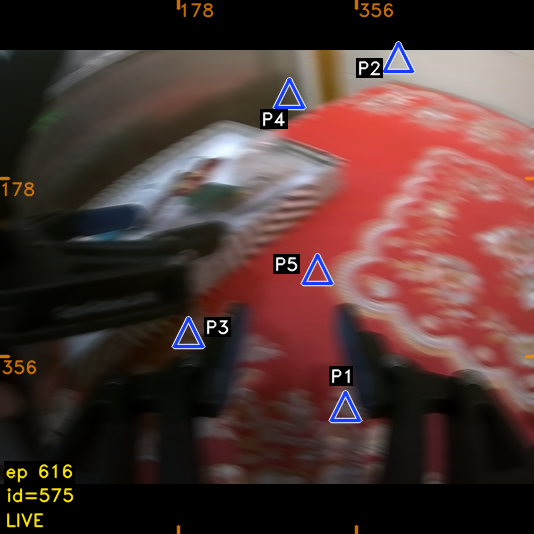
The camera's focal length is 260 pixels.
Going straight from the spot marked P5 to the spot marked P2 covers 25.3in.
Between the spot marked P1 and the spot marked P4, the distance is 28.0in.
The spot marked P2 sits 17.2in from the camera.
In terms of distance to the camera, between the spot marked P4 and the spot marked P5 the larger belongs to the spot marked P4.
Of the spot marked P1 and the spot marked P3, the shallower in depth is the spot marked P1.
